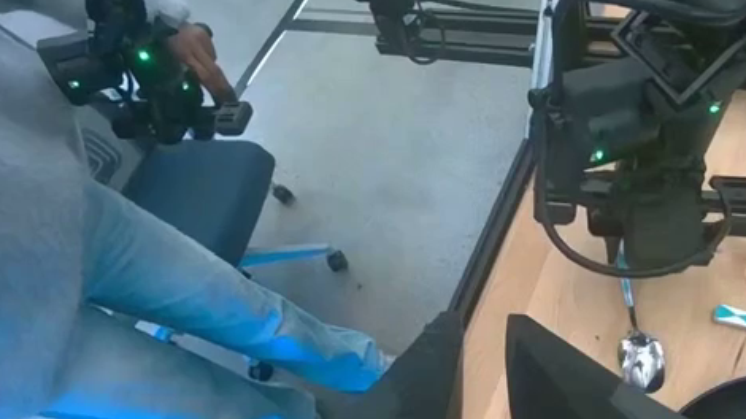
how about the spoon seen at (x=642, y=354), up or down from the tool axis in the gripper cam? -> Down.
